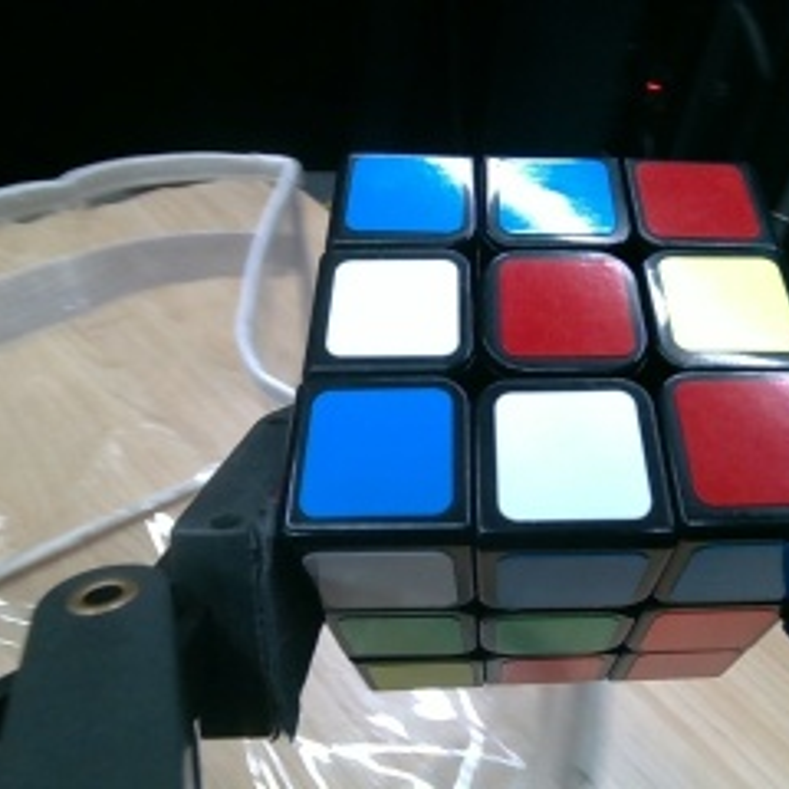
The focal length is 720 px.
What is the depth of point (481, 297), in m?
0.083
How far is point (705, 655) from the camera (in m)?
0.096
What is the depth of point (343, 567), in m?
0.070
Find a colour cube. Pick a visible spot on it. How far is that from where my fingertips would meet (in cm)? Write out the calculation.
Where the fingertips would meet: at (539, 436), depth ≈ 11.2 cm
Colour cube: at (573, 498), depth ≈ 6.9 cm
Ahead = object depth - fingertip depth = 6.9 - 11.2 = -4.3 cm
Right of the fingertips ≈ 0.0 cm
Down from the fingertips ≈ 0.3 cm
Distance = √(ahead² + right² + down²) = √((-4.3)² + 0.0² + 0.3²) = 4.3 cm
